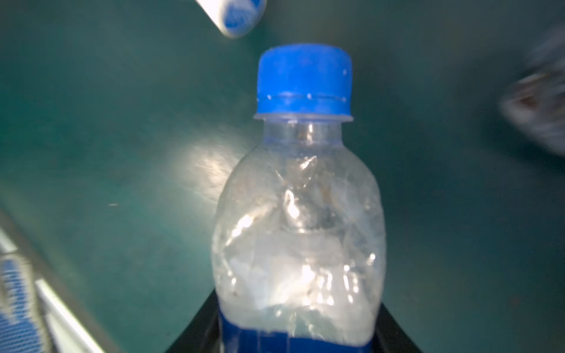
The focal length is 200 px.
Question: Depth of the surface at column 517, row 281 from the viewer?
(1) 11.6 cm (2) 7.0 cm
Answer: (1)

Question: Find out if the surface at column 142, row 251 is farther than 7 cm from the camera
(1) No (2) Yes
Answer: (2)

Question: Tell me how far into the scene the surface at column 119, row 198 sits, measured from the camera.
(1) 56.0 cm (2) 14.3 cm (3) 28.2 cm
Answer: (2)

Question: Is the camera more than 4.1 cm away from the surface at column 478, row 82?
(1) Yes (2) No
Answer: (1)

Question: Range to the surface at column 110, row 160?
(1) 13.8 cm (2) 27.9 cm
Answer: (1)

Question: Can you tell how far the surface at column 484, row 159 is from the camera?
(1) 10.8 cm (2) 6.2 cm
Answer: (1)

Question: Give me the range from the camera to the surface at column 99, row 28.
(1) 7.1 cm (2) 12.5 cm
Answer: (2)

